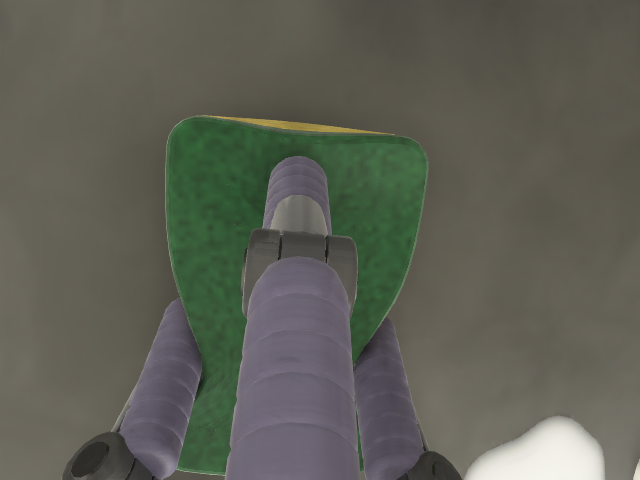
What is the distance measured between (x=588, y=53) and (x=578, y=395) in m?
0.135

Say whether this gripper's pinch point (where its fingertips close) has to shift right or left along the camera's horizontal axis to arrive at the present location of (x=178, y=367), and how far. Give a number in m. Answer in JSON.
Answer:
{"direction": "left", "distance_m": 0.024}

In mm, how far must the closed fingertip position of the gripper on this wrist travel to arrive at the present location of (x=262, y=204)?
27

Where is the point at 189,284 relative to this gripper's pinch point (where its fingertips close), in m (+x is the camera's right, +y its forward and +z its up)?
(-0.023, -0.006, 0.006)

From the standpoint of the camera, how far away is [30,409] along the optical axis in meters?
0.188

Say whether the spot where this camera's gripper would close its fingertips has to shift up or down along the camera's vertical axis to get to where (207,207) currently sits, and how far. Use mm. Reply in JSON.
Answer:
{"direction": "up", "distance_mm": 25}

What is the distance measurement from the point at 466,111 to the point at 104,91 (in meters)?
0.125

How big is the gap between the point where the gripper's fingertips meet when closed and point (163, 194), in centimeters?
7.4

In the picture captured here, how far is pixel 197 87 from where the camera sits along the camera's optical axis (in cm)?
17.1

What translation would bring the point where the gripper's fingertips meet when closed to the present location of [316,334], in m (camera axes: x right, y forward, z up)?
(0.008, -0.070, 0.006)

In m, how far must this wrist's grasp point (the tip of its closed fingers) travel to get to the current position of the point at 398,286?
0.030

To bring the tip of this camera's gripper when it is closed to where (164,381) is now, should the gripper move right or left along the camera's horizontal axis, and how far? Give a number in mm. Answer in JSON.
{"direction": "left", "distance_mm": 26}

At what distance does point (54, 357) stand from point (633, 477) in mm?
245

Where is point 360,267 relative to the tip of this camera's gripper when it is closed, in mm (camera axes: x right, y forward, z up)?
(19, 0, 10)

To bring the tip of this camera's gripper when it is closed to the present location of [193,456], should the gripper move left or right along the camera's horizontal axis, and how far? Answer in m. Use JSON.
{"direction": "left", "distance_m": 0.024}

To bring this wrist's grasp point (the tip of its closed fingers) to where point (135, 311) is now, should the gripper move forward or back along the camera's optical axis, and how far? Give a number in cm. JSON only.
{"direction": "forward", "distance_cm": 5.5}

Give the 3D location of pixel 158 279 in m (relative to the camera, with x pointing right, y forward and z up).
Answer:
(-0.058, 0.183, -0.014)

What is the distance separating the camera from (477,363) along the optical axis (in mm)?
204

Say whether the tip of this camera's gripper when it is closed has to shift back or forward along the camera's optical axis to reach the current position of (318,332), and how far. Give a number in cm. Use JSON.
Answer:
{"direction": "back", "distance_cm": 6.9}

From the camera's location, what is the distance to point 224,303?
126mm
